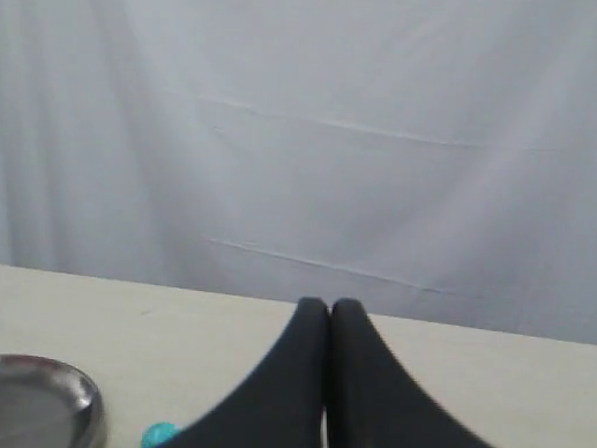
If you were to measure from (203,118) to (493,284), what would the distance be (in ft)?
2.063

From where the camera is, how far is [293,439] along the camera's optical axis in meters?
0.067

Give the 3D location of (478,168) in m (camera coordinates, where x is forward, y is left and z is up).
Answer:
(1.002, -0.321, 0.100)

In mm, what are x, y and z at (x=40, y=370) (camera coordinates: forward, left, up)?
(584, 254, -144)

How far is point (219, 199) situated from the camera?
1128mm

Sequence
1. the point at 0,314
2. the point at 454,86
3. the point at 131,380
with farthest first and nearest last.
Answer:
the point at 454,86
the point at 0,314
the point at 131,380

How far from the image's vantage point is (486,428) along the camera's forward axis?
1.728ft

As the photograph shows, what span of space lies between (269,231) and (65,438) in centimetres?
66.2

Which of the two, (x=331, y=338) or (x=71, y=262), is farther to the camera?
(x=71, y=262)

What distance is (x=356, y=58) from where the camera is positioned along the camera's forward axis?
0.990 meters

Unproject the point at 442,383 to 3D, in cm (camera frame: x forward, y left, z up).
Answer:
(59.1, -14.8, -16.4)

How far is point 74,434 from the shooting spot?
1.667 feet

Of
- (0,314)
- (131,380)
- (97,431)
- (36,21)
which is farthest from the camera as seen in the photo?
(36,21)

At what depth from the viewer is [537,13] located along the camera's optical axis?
896 mm

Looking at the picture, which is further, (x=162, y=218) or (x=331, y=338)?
(x=162, y=218)

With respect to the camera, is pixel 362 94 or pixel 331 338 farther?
pixel 362 94

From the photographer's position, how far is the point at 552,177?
97.5 centimetres

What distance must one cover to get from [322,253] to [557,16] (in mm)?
582

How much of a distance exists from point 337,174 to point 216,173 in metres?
0.239

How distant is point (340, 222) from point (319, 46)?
1.079 feet

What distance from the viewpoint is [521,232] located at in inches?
40.21

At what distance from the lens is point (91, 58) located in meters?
1.057

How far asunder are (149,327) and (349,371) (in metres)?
0.638
